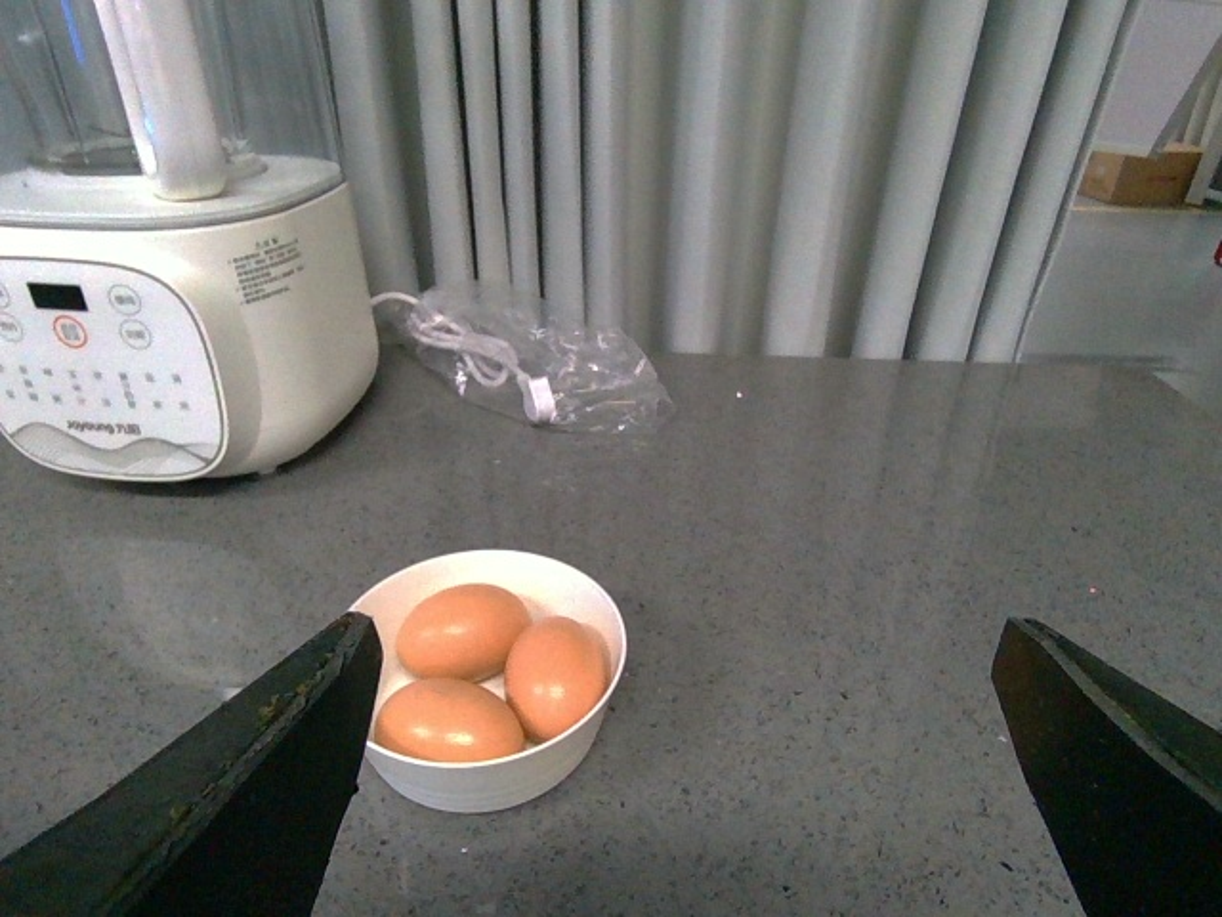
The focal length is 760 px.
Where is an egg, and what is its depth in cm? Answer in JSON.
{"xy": [461, 631], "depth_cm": 32.2}
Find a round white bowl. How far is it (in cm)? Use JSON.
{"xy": [545, 583], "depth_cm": 35.3}
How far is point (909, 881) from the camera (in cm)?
27.0
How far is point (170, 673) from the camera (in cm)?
35.0
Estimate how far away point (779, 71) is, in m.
0.602
